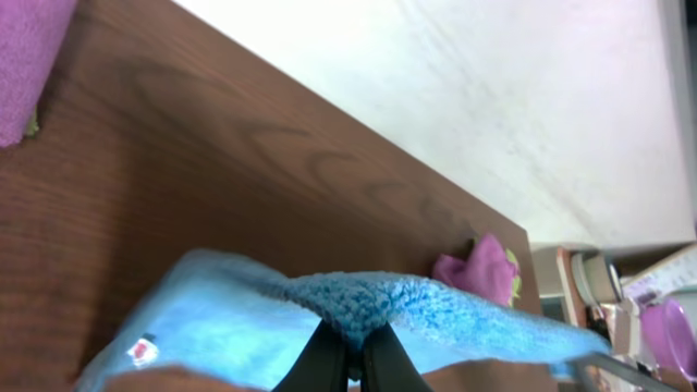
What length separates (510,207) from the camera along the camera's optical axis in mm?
885

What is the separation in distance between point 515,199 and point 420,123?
0.406m

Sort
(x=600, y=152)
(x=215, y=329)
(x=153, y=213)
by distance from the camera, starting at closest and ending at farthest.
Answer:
(x=215, y=329), (x=153, y=213), (x=600, y=152)

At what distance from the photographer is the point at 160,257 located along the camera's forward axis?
0.276 meters

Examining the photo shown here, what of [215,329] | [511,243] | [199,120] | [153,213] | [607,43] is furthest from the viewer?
[511,243]

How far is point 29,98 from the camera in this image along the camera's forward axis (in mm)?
209

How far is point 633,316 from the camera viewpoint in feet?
3.852

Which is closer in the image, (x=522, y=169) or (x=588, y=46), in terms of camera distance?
(x=588, y=46)

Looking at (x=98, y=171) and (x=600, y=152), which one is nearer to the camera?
(x=98, y=171)

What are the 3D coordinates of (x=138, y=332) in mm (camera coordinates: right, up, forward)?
(-145, -92, 239)

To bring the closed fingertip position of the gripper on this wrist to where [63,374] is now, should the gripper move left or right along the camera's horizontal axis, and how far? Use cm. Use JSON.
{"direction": "left", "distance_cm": 17.7}

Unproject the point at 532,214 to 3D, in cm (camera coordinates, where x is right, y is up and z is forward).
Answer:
(47.8, -4.5, 92.9)

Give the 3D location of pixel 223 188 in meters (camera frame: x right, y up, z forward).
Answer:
(-0.121, 0.008, 0.332)

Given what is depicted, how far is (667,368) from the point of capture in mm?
1344

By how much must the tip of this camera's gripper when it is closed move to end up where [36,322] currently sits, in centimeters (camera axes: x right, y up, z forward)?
(-19.1, -4.3, 11.9)

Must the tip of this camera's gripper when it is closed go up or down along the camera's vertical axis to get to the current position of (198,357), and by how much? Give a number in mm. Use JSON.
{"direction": "down", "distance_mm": 89}

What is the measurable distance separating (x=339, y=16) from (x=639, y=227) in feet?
3.759

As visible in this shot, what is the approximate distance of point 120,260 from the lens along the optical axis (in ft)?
0.836

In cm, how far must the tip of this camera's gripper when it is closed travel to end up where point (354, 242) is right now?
35.3

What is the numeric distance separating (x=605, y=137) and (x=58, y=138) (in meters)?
0.780

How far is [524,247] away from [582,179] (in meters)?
0.244

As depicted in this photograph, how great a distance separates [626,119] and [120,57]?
725mm

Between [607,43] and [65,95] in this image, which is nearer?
[65,95]

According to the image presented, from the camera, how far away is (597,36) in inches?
17.42

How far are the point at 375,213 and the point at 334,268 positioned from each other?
0.389 ft

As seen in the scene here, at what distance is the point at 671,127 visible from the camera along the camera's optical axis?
619 millimetres

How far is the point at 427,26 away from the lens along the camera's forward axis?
16.61 inches
